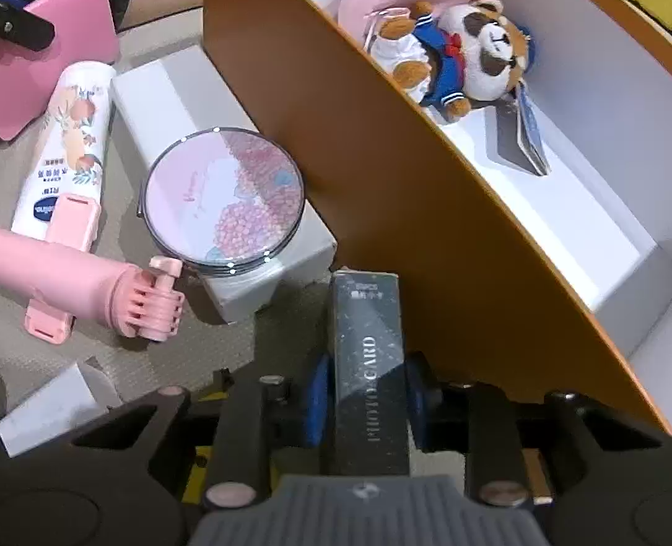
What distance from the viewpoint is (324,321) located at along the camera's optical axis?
22.5 cm

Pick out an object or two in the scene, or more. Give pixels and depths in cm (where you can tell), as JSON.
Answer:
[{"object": "orange storage box", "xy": [351, 130], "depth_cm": 16.4}, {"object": "sailor suit", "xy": [456, 57], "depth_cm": 26.5}, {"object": "white box", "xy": [171, 106], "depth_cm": 23.3}, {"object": "round mirror compact", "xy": [223, 201]}, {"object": "printed cream tube", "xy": [69, 142], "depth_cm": 22.6}]

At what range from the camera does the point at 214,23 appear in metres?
0.224

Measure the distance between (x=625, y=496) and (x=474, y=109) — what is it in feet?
0.992

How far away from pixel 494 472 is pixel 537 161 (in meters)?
0.273

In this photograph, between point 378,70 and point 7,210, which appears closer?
point 378,70

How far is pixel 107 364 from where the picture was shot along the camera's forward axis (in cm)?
20.2

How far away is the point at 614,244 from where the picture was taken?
274mm

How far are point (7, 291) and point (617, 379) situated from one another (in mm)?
277

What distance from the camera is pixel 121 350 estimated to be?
207 millimetres

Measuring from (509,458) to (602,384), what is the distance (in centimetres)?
6.7

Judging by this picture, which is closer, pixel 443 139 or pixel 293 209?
pixel 443 139

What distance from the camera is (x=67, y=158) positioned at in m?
0.224

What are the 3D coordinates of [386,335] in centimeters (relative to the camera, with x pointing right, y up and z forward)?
(1.6, -2.0, 14.7)

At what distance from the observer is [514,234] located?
0.120 m

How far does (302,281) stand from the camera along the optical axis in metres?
0.227

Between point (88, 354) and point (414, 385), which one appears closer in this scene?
point (414, 385)

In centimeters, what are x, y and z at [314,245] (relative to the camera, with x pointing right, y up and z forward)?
(-1.0, 1.3, 21.4)
